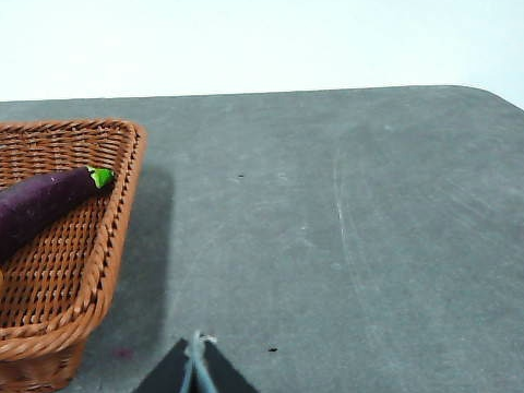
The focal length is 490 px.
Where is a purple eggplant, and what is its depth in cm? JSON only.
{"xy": [6, 219], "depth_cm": 33.5}
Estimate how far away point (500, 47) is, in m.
0.687
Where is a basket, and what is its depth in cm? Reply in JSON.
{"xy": [61, 277], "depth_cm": 33.8}
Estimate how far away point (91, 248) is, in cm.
36.8
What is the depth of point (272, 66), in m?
0.696
